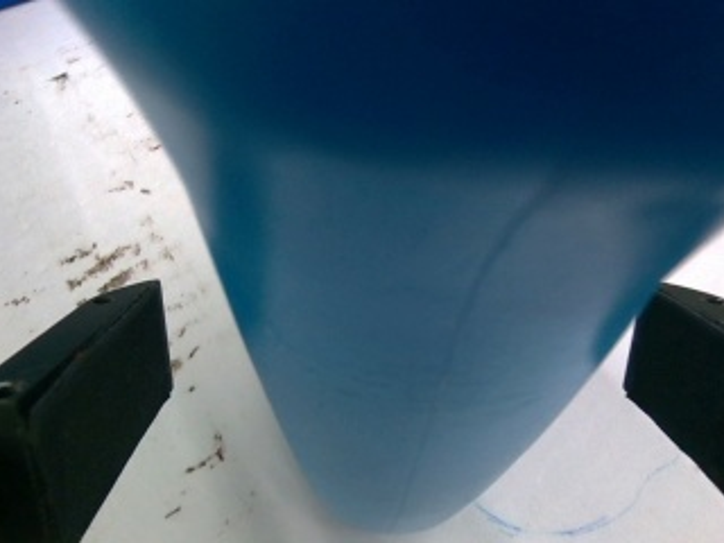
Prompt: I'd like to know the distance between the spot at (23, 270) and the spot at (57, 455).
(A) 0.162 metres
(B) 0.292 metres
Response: (A)

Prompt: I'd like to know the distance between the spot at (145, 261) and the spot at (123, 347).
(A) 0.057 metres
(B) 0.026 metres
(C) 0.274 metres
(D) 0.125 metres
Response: (D)

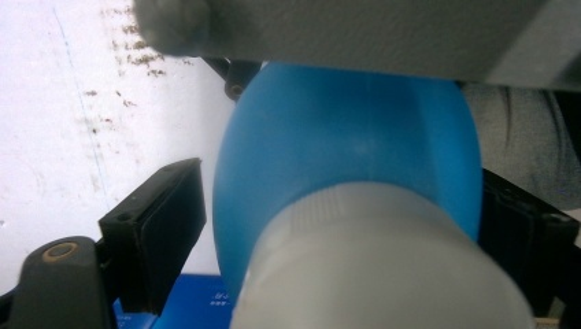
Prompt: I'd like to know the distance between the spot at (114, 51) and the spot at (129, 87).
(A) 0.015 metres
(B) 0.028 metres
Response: (B)

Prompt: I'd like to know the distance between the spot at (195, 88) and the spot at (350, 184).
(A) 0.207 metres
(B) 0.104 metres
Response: (A)

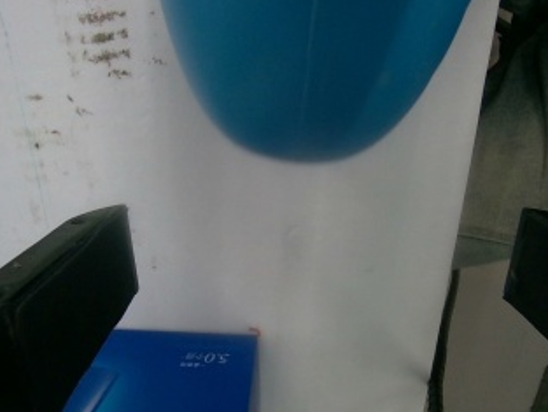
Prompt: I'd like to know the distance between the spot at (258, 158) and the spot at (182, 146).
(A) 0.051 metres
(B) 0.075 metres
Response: (A)

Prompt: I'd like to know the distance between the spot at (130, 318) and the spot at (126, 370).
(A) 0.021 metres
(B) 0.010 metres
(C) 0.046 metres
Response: (C)

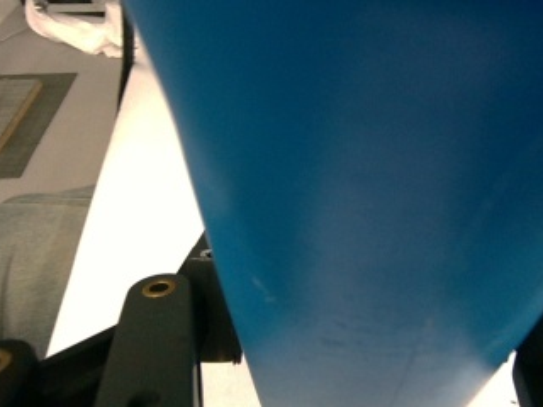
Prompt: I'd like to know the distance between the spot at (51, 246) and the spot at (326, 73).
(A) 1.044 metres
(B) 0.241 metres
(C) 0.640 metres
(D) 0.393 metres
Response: (D)

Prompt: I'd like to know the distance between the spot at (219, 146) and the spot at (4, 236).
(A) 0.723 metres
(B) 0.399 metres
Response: (B)

